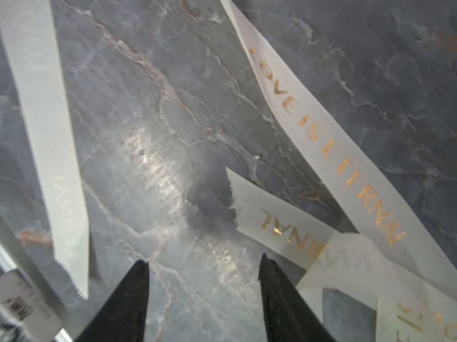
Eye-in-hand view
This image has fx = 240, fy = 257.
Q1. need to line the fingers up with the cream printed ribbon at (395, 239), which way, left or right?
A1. Right

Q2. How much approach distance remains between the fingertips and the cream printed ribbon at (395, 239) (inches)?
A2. 0.8 inches

